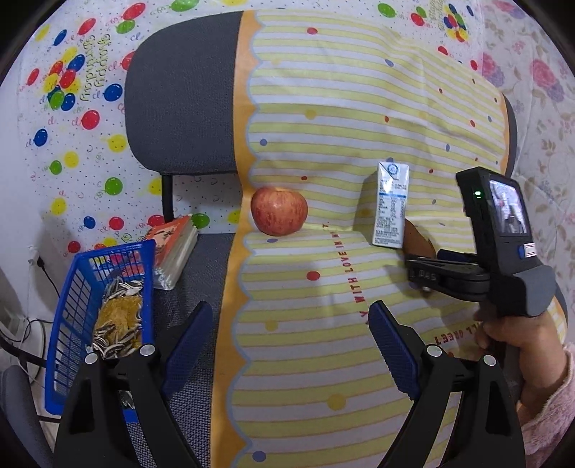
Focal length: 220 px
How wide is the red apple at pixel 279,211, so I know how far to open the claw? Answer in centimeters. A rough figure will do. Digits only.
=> 8
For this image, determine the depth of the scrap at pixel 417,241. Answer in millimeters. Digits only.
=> 271
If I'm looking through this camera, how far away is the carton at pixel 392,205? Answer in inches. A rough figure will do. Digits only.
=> 10
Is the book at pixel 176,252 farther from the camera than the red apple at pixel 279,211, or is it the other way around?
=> red apple
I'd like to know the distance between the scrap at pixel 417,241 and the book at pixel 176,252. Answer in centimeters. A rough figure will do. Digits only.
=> 31
